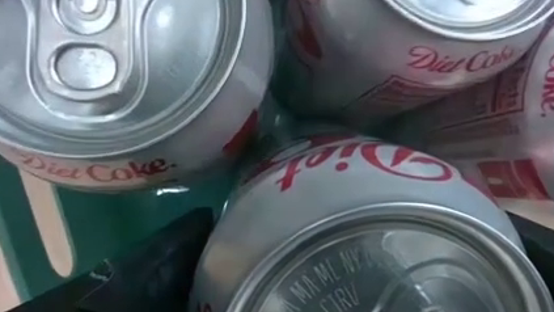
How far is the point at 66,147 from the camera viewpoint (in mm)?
73

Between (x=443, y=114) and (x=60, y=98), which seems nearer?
(x=60, y=98)

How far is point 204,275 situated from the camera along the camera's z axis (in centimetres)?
7.8

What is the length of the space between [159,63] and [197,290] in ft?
0.133

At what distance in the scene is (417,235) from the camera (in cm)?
6.7

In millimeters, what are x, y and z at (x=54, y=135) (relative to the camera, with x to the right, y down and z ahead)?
(-36, -3, 74)

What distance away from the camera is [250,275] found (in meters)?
0.068

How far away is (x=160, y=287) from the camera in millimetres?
76

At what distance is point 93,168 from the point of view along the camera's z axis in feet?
0.253

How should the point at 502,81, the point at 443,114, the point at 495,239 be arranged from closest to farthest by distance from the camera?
1. the point at 495,239
2. the point at 502,81
3. the point at 443,114

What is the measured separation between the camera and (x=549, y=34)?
9.2 cm

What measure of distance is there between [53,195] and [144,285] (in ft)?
0.467

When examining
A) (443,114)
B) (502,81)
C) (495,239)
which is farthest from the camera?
(443,114)

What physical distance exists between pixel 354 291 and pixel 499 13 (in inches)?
2.39

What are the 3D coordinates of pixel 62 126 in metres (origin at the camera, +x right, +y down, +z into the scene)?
(-0.035, -0.005, 0.074)

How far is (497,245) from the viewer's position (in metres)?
0.066

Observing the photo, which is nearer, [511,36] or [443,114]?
[511,36]

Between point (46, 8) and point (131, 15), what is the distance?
1.3 centimetres

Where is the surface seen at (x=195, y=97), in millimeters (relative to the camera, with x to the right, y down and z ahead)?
(-14, -10, 76)

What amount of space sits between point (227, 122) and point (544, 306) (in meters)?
0.064

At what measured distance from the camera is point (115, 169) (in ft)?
0.256

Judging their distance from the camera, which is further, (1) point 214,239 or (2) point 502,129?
(2) point 502,129

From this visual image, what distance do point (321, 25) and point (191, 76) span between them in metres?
0.032
